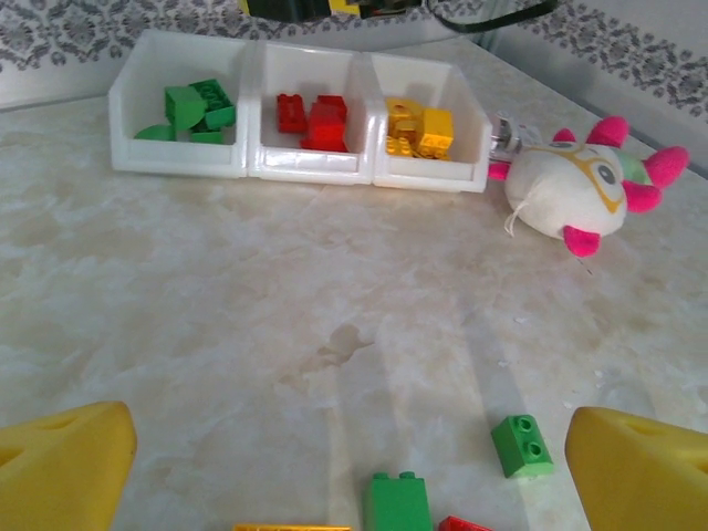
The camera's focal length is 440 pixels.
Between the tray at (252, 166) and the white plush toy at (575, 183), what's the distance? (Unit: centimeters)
I get 30 centimeters.

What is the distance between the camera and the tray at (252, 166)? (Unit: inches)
Maybe 16 inches.

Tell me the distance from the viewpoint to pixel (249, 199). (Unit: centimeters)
It's roughly 43 centimeters from the lens.

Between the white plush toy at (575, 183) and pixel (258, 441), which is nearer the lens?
Pixel (258, 441) is closer.

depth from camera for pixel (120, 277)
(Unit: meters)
Pixel (120, 277) sits about 0.35 meters away.

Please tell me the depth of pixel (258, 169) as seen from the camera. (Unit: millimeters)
Roughly 412 millimeters from the viewpoint.

